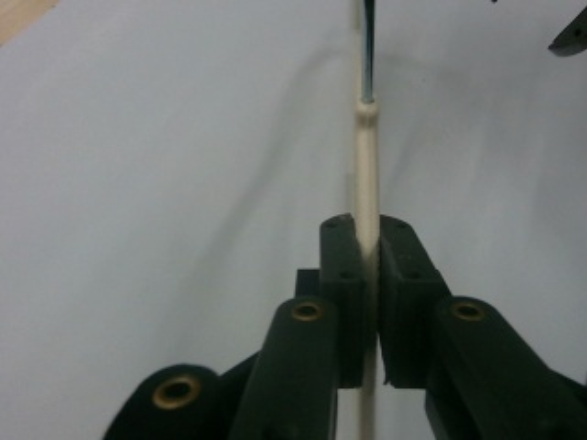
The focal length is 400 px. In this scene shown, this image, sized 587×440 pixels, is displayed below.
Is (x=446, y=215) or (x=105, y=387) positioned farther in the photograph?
(x=446, y=215)

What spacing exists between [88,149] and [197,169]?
0.078 m

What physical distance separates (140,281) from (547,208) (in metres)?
0.238

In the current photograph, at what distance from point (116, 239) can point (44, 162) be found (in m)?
0.086

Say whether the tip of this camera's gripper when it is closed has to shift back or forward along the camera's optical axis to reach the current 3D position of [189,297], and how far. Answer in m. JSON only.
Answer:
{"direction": "forward", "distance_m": 0.105}

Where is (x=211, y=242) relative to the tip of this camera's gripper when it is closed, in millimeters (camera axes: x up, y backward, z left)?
(-7, -121, 67)

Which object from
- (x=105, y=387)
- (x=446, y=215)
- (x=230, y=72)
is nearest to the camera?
(x=105, y=387)

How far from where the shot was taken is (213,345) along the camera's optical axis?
0.202 meters

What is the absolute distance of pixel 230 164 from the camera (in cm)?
26.1

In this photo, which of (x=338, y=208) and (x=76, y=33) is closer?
(x=338, y=208)

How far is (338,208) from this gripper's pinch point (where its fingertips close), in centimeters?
12.6

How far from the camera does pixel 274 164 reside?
0.258m

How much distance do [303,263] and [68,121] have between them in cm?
20.1

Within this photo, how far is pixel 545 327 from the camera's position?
189 mm

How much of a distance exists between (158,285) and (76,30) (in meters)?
0.256

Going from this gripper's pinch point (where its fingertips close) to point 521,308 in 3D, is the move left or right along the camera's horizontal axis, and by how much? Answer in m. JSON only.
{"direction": "right", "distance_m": 0.098}

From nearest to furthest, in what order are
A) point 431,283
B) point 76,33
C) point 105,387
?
point 431,283 < point 105,387 < point 76,33

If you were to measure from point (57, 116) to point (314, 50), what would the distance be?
0.194 meters

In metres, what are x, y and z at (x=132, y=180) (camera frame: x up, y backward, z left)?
(0.025, -0.261, 0.101)

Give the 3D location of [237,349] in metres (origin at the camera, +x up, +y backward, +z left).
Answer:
(-0.064, -0.200, 0.027)

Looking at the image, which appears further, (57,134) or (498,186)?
(57,134)

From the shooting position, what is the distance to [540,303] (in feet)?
0.642

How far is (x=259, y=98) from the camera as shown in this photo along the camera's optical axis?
290 mm

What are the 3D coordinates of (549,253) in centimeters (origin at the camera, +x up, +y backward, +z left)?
(-1.9, -20.9, -14.3)

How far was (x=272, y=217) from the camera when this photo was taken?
238 millimetres

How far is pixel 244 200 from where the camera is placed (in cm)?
24.5

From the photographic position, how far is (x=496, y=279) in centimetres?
20.5
